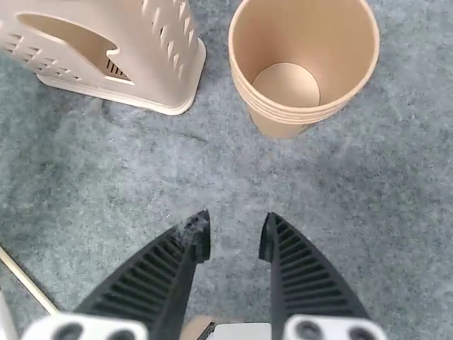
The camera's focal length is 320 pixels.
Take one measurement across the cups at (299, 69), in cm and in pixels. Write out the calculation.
Real span ≈ 6.9 cm
Endpoints: (231, 69), (374, 69)
Span in pixels = 374 - 231 = 143 px
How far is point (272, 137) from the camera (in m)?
0.258
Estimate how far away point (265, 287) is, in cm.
24.8
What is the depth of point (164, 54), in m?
0.199
